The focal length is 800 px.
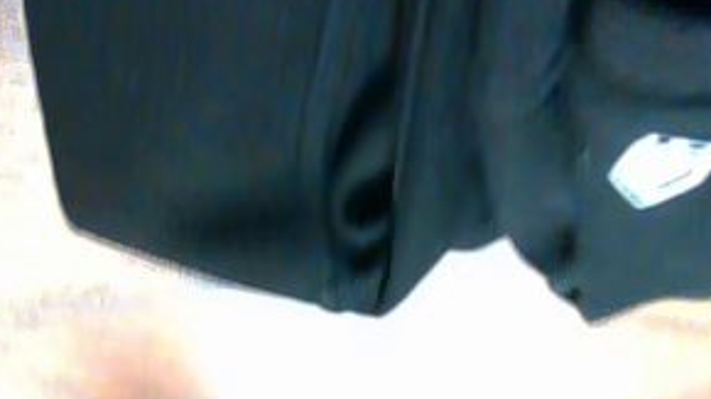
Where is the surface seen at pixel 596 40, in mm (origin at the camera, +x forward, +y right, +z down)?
(125, 36, -24)

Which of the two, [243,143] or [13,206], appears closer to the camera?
[243,143]

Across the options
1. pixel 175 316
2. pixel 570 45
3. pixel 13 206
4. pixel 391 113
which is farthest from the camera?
pixel 175 316

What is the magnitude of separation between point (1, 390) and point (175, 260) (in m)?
0.102

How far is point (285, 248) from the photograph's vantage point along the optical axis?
16.6 centimetres

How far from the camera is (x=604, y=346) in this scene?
0.222 metres

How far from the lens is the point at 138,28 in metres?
0.148

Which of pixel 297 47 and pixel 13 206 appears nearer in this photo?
pixel 297 47

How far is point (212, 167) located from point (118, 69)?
26mm

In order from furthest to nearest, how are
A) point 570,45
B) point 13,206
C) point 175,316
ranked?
point 175,316 → point 13,206 → point 570,45

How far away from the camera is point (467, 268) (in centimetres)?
20.4

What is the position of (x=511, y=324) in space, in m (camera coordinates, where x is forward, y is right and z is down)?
(0.216, 0.041, 0.034)

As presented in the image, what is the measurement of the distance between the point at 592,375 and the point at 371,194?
0.107 meters

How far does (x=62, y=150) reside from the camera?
16.7 cm

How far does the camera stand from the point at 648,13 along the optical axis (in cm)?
12.1

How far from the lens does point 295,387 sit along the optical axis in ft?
0.761

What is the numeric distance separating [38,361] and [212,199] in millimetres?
100

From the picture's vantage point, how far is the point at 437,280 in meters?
0.207

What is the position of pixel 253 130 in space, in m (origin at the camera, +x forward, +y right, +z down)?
(0.155, -0.020, -0.013)

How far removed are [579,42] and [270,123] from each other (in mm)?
58

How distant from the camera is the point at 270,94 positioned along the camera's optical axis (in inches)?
5.91

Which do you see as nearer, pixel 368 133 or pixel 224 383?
pixel 368 133

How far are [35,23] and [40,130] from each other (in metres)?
0.033
